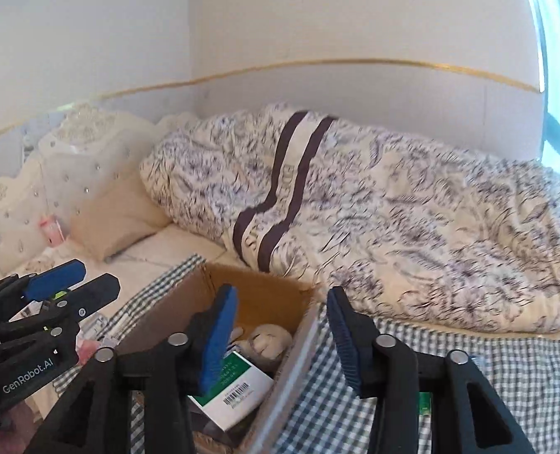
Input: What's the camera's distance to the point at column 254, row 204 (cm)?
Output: The point at column 254, row 204 has a depth from the camera of 76.2 cm.
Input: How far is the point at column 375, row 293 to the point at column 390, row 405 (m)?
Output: The segment joining the point at column 375, row 293 and the point at column 390, row 405 has a length of 0.457 m.
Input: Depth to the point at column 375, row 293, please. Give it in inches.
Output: The estimated depth of the point at column 375, row 293 from the camera is 18.8 in.
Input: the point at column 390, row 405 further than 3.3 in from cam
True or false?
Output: False.
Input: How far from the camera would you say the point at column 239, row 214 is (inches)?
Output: The estimated depth of the point at column 239, row 214 from the camera is 25.9 in.
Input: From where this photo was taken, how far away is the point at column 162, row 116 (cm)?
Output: The camera sees the point at column 162, row 116 at a depth of 139.1 cm.
